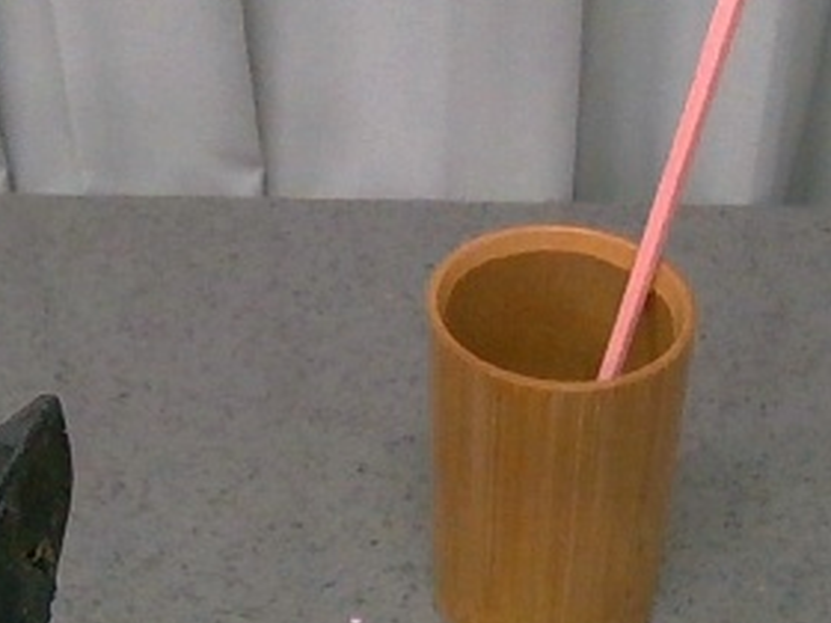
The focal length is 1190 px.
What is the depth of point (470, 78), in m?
0.609
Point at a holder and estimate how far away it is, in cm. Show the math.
Location: (559, 446)
Edge pixels: (434, 449), (675, 449)
Span in the image = 675 - 434 = 241 px
Physical span ≈ 7.5 cm
Distance = focal length · physical span / span in the image = 1190 · 7.5 / 241 = 37.0 cm
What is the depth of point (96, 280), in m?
0.587
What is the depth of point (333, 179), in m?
0.669
